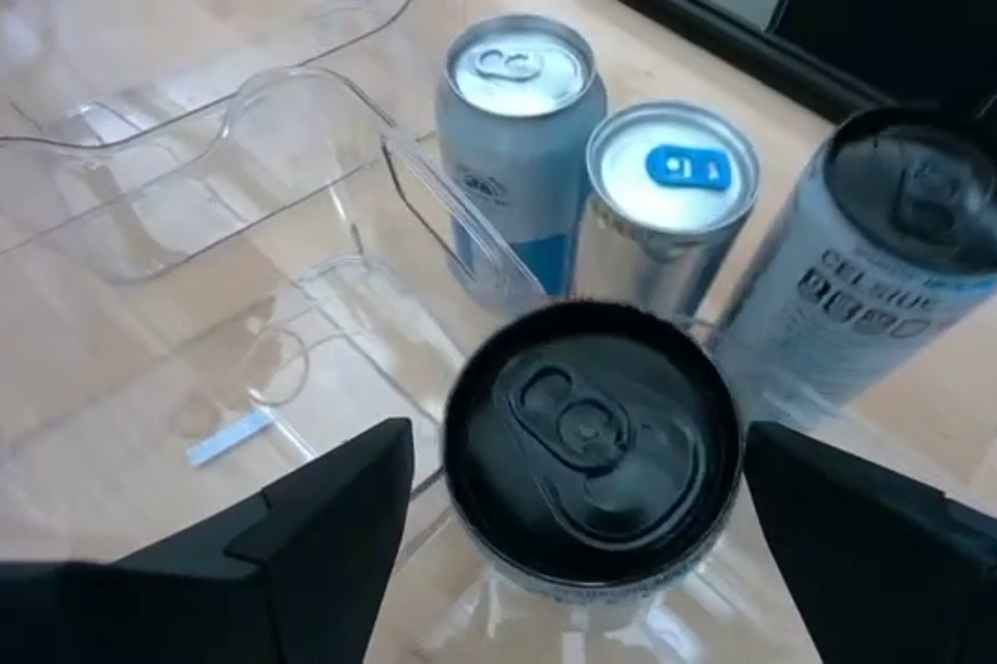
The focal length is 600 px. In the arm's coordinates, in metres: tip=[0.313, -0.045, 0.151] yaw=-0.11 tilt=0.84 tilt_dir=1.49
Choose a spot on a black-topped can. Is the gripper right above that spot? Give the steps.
Black-topped can: pixel (591, 426)
Spot straight below the gripper: (582, 444)
Error right in the picture: about 0.002 m
Error up in the picture: about 0.004 m
Picture right, in the arm's axes = (cos(yaw), sin(yaw)) = (cos(-0.11), sin(-0.11)) = (0.994, -0.110)
Picture up, in the arm's axes = (-sin(yaw), cos(yaw)) = (0.110, 0.994)
Move = error right * picture right + error up * picture up = 0.002 * (0.994, -0.110) + 0.004 * (0.110, 0.994) = (0.002, 0.004) m
Target = tip + move = (0.313, -0.045) + (0.002, 0.004) = (0.315, -0.041) m
Length of the move = sqrt(0.002^2 + 0.004^2) = 0.004 m
Lined up (within 0.02 m)? 0.004 < 0.02, so yes
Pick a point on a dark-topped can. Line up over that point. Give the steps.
Dark-topped can: pixel (912, 227)
Spot straight below the gripper: (582, 444)
Error right in the picture: about 0.081 m
Error up in the picture: about 0.054 m
Picture right, in the arm's axes = (cos(yaw), sin(yaw)) = (cos(-0.11), sin(-0.11)) = (0.994, -0.110)
Picture up, in the arm's axes = (-sin(yaw), cos(yaw)) = (0.110, 0.994)
Move = error right * picture right + error up * picture up = 0.081 * (0.994, -0.110) + 0.054 * (0.110, 0.994) = (0.086, 0.045) m
Target = tip + move = (0.313, -0.045) + (0.086, 0.045) = (0.399, 0.000) m
Length of the move = sqrt(0.086^2 + 0.045^2) = 0.097 m
Lined up to begin with (within 0.02 m)? 0.097 >= 0.02, so no
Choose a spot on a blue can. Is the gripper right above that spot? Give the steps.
Blue can: pixel (521, 93)
Spot straight below the gripper: (582, 444)
Error right in the picture: about -0.014 m
Error up in the picture: about 0.136 m
Picture right, in the arm's axes = (cos(yaw), sin(yaw)) = (cos(-0.11), sin(-0.11)) = (0.994, -0.110)
Picture up, in the arm's axes = (-sin(yaw), cos(yaw)) = (0.110, 0.994)
Move = error right * picture right + error up * picture up = -0.014 * (0.994, -0.110) + 0.136 * (0.110, 0.994) = (0.001, 0.137) m
Target = tip + move = (0.313, -0.045) + (0.001, 0.137) = (0.314, 0.092) m
Length of the move = sqrt(0.001^2 + 0.137^2) = 0.137 m
Lined up (within 0.02 m)? 0.137 >= 0.02, so no
